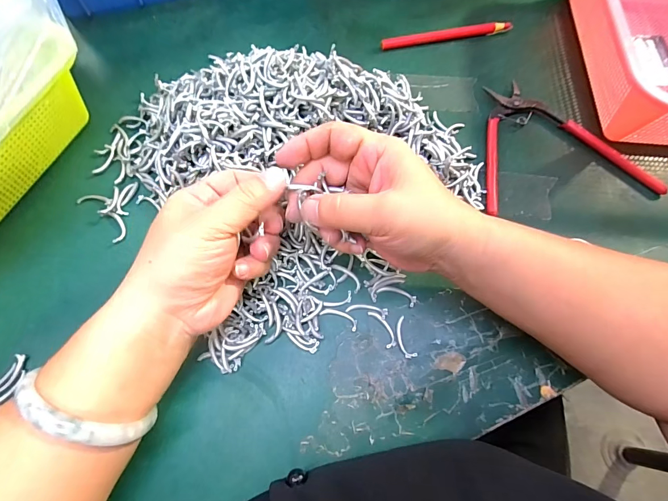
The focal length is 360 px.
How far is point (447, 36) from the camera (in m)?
0.37
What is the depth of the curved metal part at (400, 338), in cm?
25.8
